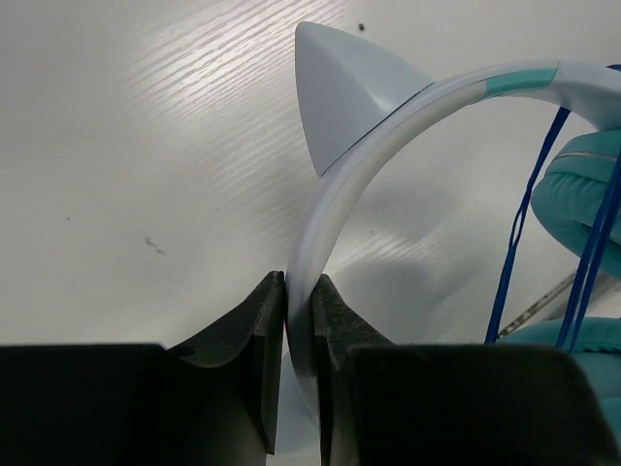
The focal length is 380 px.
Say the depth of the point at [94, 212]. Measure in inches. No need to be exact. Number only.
8

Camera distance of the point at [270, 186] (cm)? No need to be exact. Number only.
23

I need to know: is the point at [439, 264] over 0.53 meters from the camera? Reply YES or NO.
NO.

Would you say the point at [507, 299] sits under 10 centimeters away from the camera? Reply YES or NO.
NO.

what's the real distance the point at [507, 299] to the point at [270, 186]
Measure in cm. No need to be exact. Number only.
19

